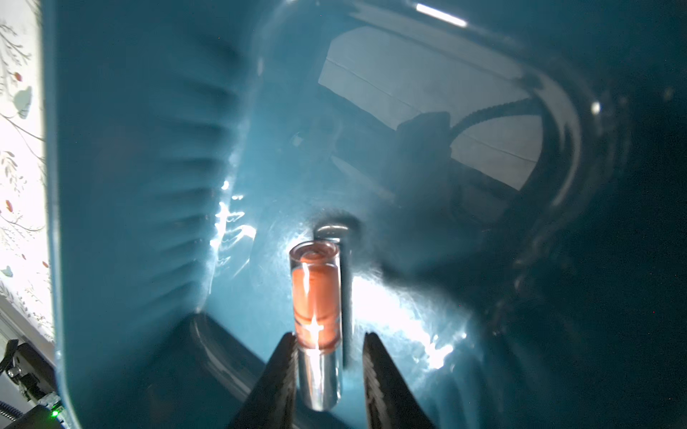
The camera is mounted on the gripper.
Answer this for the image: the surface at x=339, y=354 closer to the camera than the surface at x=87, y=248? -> no
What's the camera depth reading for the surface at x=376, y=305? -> ~11.6 cm
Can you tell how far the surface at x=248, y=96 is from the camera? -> ~10.7 cm
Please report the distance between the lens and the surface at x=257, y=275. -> ~13.8 cm
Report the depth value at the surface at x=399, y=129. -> ~9.3 cm
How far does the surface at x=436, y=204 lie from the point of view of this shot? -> ~9.6 cm
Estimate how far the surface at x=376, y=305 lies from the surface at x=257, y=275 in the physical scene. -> ~6.8 cm
